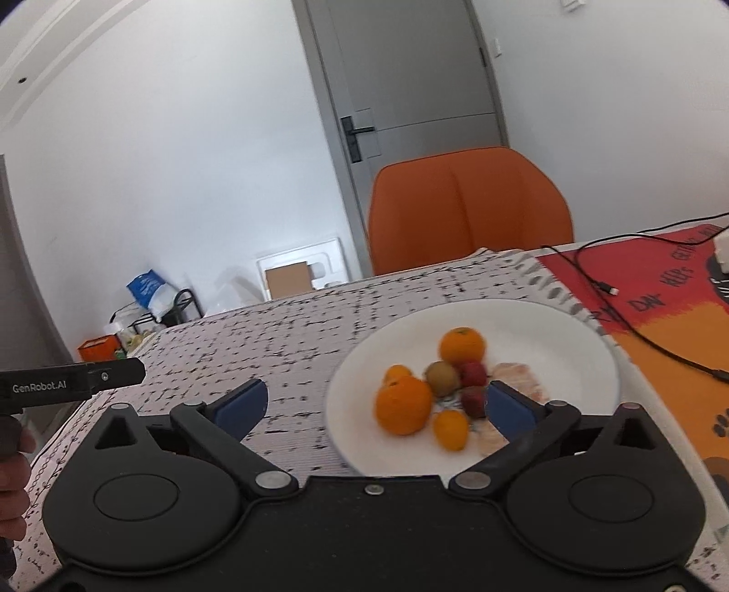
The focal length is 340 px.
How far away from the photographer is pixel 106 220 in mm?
1612

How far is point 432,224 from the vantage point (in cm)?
72.1

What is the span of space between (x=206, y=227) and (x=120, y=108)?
0.994 metres

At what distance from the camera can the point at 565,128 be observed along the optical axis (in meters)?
0.949

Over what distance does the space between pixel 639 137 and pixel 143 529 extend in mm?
1023

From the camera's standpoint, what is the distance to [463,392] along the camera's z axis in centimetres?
22.2

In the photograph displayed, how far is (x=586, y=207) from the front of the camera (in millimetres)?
988

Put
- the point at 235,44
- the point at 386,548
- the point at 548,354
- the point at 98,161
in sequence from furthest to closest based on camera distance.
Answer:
the point at 98,161
the point at 235,44
the point at 548,354
the point at 386,548

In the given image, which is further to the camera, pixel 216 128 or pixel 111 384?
pixel 216 128

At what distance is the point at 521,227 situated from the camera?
72.6 cm

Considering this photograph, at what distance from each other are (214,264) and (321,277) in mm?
630

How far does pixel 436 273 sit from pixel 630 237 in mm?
353

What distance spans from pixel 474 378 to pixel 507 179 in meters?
0.635

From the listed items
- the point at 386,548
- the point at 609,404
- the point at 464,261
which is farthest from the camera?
the point at 464,261

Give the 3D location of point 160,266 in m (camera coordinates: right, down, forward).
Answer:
(-1.292, -0.210, 1.760)

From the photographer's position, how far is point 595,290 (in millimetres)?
336

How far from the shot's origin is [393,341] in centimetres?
29.3

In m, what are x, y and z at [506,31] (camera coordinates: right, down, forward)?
(0.565, -1.149, 1.021)

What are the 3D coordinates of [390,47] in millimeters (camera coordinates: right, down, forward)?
(81, -1229, 1308)

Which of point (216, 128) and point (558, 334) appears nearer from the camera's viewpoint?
point (558, 334)

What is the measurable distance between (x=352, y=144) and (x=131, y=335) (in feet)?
5.743

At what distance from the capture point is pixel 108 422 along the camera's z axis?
64mm

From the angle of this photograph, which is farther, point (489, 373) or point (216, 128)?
point (216, 128)
